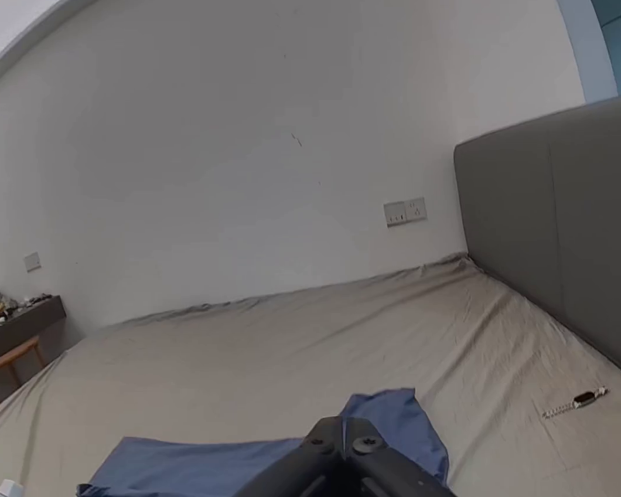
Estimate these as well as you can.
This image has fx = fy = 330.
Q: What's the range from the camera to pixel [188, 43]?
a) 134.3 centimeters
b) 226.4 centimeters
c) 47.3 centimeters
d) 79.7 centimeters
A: a
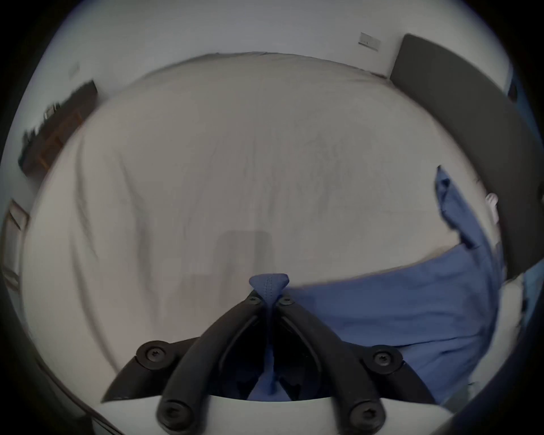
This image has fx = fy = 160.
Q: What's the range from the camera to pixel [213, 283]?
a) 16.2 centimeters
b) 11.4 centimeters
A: b
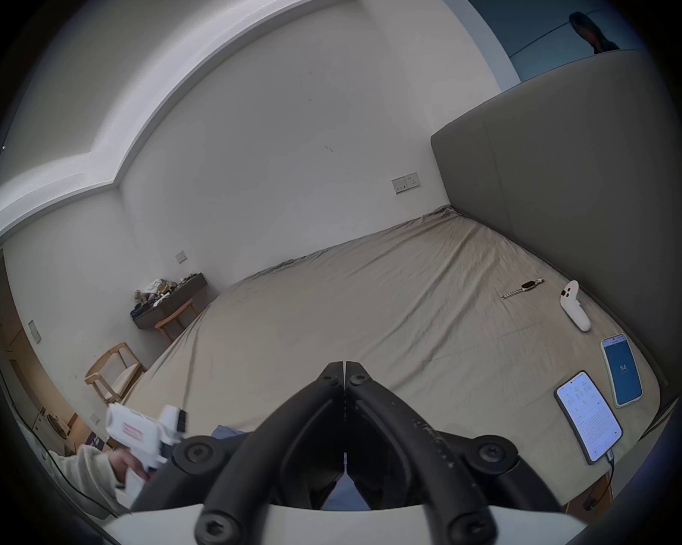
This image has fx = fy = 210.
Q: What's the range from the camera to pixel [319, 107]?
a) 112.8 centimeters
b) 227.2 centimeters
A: a
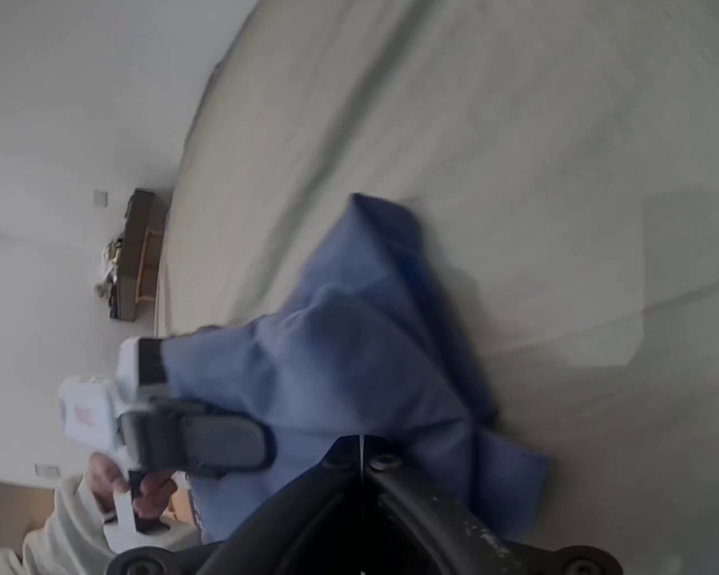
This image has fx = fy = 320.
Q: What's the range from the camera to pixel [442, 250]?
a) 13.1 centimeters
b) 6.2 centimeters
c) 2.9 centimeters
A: a
